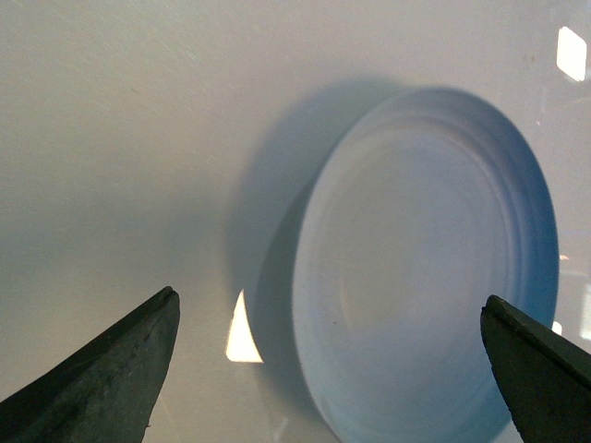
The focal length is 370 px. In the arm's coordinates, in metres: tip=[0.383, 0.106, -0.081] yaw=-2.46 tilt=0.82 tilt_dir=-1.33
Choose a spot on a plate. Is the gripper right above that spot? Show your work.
Plate: pixel (425, 268)
Where the gripper would land: (238, 301)
Offset right in the image ≈ 0.113 m
Offset up in the image ≈ 0.020 m
Image right, in the arm's axes = (cos(yaw), sin(yaw)) = (cos(-2.46), sin(-2.46)) = (-0.777, -0.630)
Image up, in the arm's axes = (-sin(yaw), cos(yaw)) = (0.630, -0.777)
Move = offset right · image right + offset up · image up = 0.113 · (-0.777, -0.630) + 0.020 · (0.630, -0.777) = (-0.075, -0.087) m
Target = tip + move = (0.383, 0.106) + (-0.075, -0.087) = (0.308, 0.019) m
Length of the move = √((-0.075)² + (-0.087)²) = 0.115 m
Lined up (within 0.02 m)? 0.115 ≥ 0.02, so no
